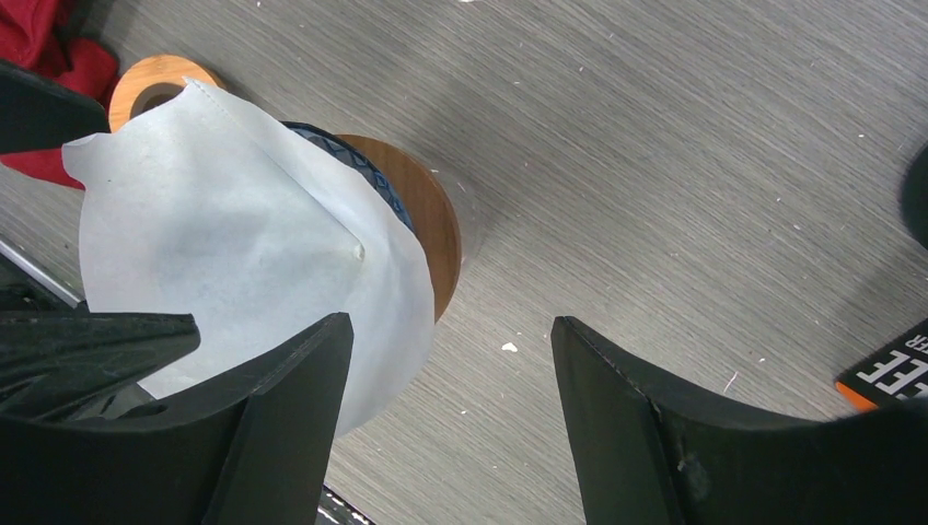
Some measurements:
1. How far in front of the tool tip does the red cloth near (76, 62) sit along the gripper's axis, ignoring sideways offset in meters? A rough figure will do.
0.25 metres
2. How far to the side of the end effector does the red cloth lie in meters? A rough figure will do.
left by 0.27 metres
